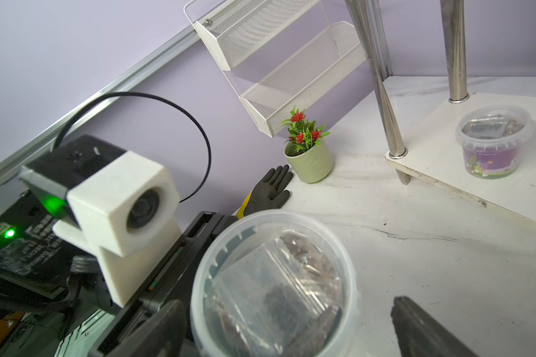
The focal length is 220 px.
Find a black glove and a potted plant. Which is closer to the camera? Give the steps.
Black glove: at (269, 196), depth ≈ 58.7 cm
Potted plant: at (311, 161), depth ≈ 51.5 cm
Depths: 51.5 < 58.7
Closer to the camera: potted plant
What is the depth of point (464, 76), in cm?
38.3
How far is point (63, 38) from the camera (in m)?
0.44
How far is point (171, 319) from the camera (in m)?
0.09
